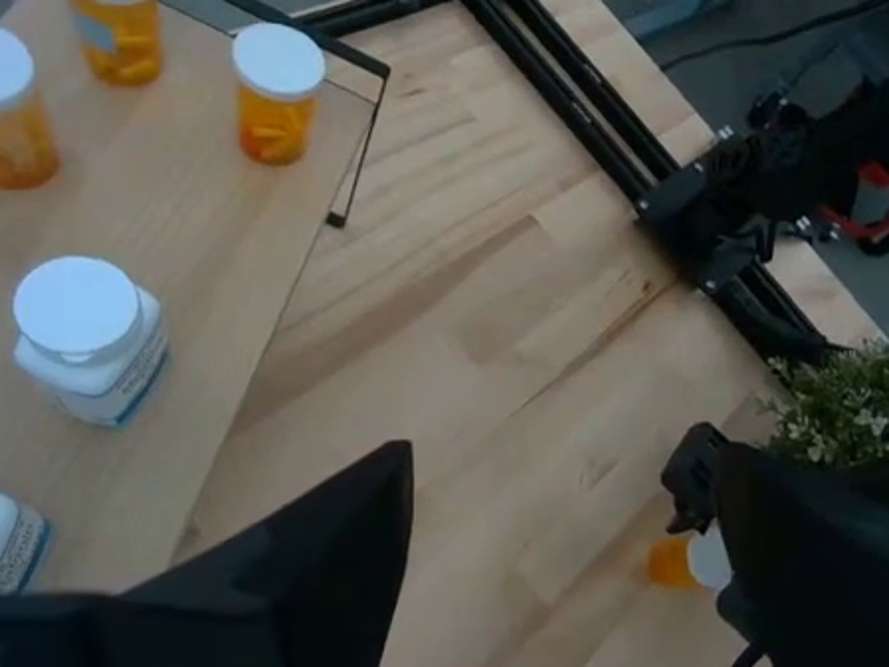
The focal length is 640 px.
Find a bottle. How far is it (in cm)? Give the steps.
Position in the image: (94, 353)
Endpoints: (43, 389), (133, 283)
Size in the image = √((133 − 43)² + (389 − 283)²) = 139 px
True size ≈ 5.5 cm
Distance = focal length × true size ÷ size in the image = 640 × 5.5 ÷ 139 = 25.3 cm
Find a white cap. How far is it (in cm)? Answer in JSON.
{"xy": [278, 58], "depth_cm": 32.4}
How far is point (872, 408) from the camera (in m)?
0.468
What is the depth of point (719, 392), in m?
0.637
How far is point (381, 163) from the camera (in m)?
0.583
